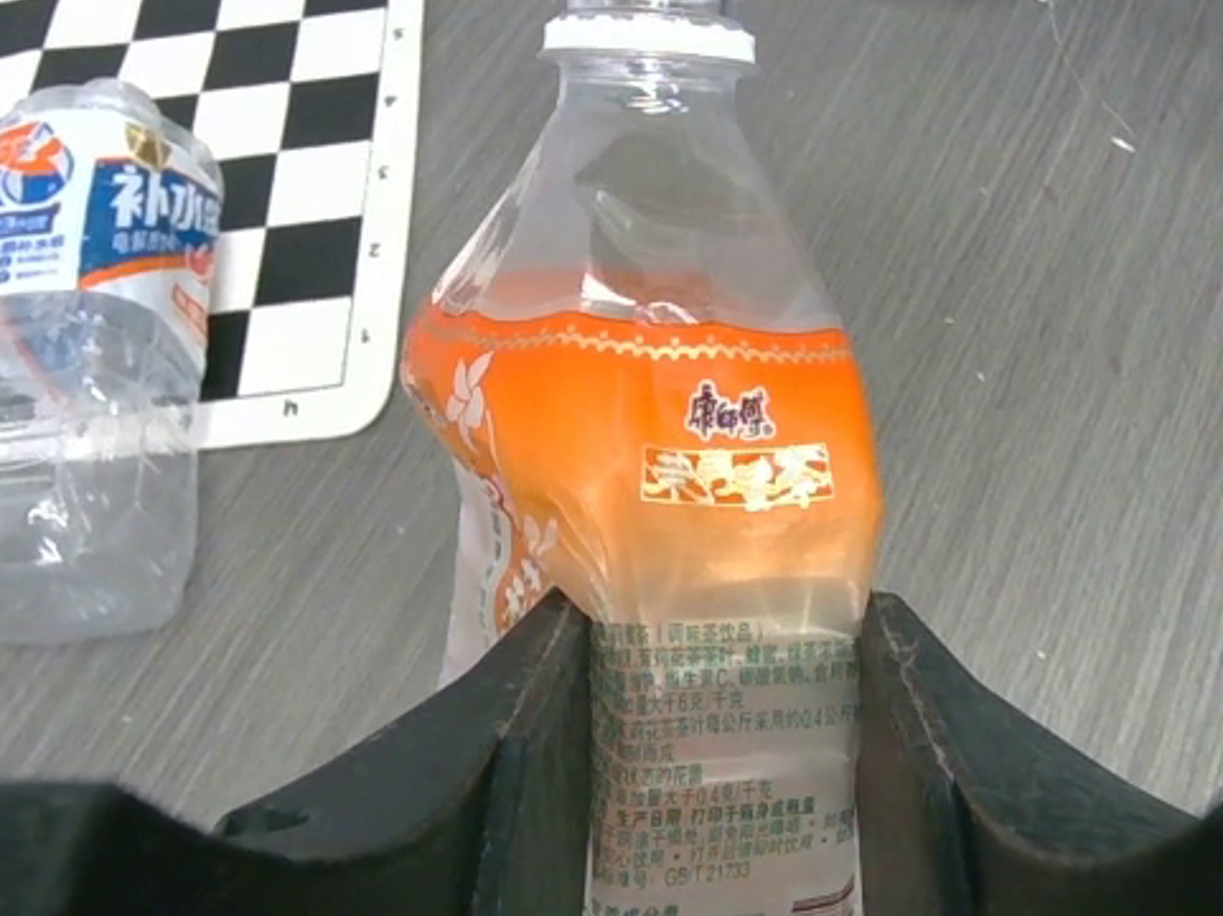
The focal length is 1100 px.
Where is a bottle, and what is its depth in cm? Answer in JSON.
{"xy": [47, 527], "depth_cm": 29.4}
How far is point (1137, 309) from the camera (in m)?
0.36
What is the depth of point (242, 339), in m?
0.39
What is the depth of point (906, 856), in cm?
9.4
